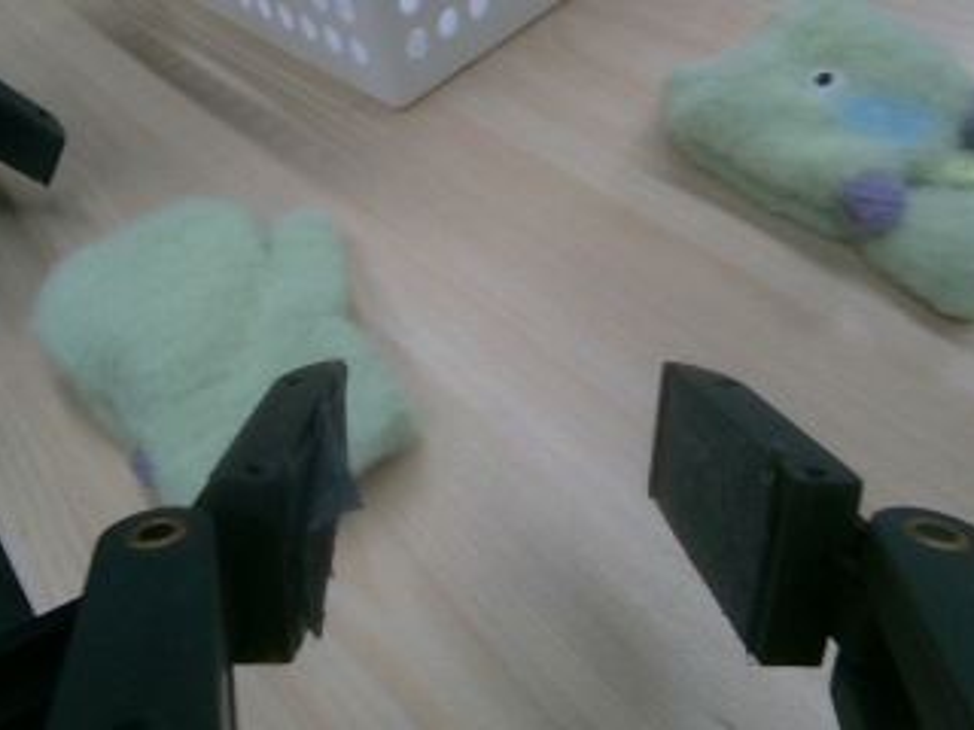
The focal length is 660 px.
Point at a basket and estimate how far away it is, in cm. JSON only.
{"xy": [391, 47], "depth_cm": 21.9}
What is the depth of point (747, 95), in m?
0.185
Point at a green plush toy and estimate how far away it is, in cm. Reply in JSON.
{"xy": [838, 114], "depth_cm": 18.1}
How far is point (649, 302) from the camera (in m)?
0.179
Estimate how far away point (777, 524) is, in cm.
7.1
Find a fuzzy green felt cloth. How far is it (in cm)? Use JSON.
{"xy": [196, 305], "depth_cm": 16.8}
